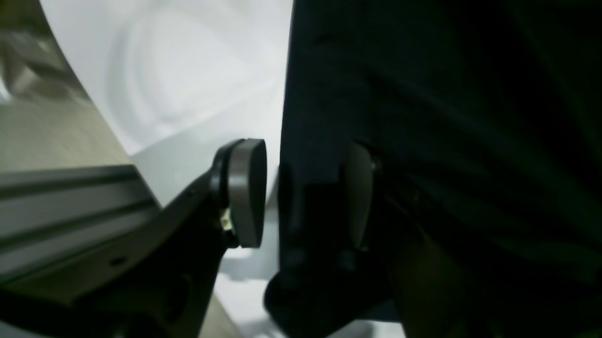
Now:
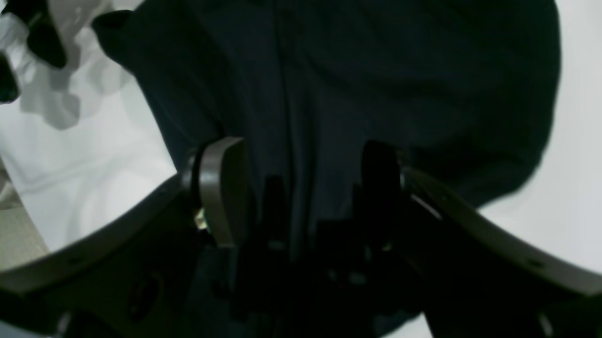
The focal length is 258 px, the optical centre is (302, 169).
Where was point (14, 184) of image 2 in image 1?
[47, 7]
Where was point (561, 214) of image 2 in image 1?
out of view
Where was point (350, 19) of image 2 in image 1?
out of view
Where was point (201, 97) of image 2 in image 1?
out of view
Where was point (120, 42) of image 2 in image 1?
out of view
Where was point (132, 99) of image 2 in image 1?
out of view
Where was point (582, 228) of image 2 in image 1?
out of view
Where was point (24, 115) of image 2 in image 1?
out of view
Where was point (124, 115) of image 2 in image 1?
out of view
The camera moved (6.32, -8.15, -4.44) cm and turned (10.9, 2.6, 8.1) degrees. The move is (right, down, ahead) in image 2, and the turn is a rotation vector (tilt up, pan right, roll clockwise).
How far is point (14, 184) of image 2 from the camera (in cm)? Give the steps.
Same point in image 1: (47, 7)
Lens distortion: too large to triangulate
Depth by eye: about 27.2 cm
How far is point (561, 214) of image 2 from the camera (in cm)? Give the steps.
Same point in image 1: out of view, so can't triangulate
Depth by eye: about 22.9 cm
